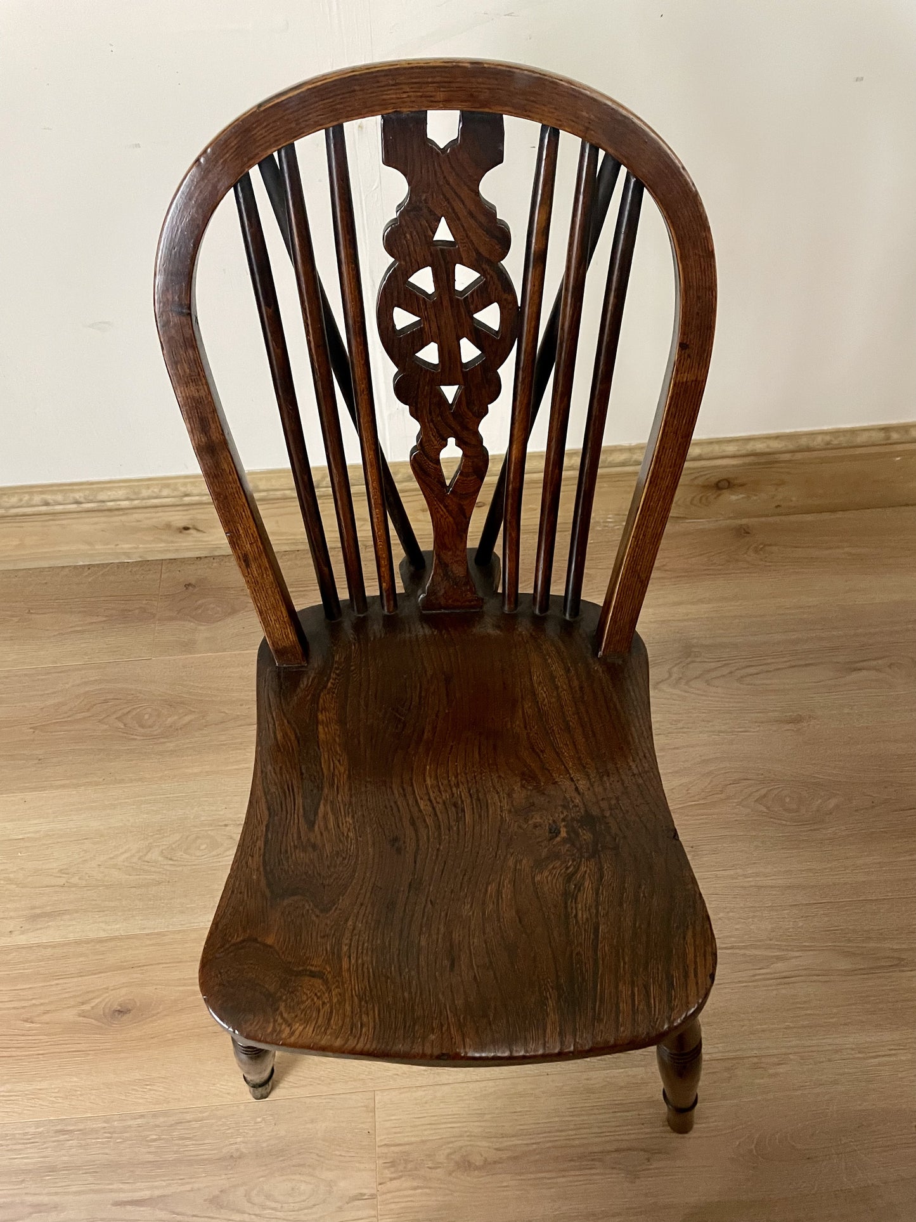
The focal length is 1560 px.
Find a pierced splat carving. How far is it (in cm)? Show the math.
Pixel: (447, 324)
Edges: (425, 111), (451, 610)
Span in the image = √((451 - 425)² + (610 - 111)²) = 500 px
Actual span ≈ 38.4 cm
Distance = focal length × actual span / span in the image = 1560 × 38.4 / 500 = 119.8 cm
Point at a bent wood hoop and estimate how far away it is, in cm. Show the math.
Pixel: (390, 99)
Edges: (160, 314), (712, 290)
Span in the image = √((712 - 160)² + (314 - 290)²) = 553 px
Actual span ≈ 39.8 cm
Distance = focal length × actual span / span in the image = 1560 × 39.8 / 553 = 112.3 cm
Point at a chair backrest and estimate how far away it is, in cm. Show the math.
Pixel: (444, 329)
Edges: (424, 60), (458, 607)
Span in the image = √((458 - 424)² + (607 - 60)²) = 548 px
Actual span ≈ 41.6 cm
Distance = focal length × actual span / span in the image = 1560 × 41.6 / 548 = 118.4 cm
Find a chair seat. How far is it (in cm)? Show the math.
Pixel: (457, 848)
Edges: (245, 826), (691, 874)
Span in the image = √((691 - 245)² + (874 - 826)²) = 449 px
Actual span ≈ 34.6 cm
Distance = focal length × actual span / span in the image = 1560 × 34.6 / 449 = 120.2 cm
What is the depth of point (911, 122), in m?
1.622
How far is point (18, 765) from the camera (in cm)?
174.3
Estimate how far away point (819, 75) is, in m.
1.576
